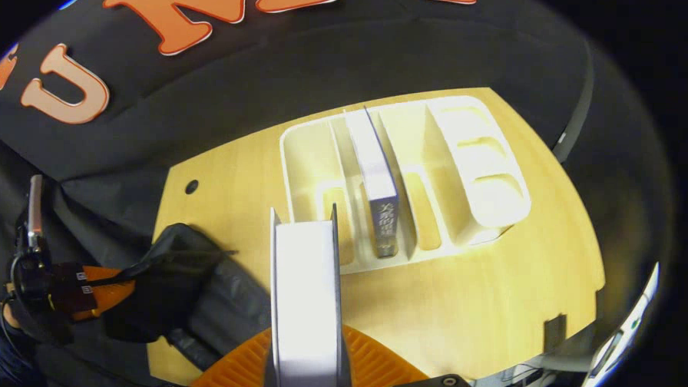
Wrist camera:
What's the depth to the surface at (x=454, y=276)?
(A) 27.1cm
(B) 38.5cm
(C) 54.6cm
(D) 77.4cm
B
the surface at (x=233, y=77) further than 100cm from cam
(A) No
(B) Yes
A
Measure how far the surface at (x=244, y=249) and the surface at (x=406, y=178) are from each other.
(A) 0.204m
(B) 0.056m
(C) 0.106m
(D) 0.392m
D
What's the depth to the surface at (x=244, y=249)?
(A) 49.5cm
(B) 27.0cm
A
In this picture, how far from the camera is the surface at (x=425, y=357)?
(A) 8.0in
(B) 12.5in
B
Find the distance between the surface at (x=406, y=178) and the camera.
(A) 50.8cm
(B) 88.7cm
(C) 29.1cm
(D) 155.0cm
A
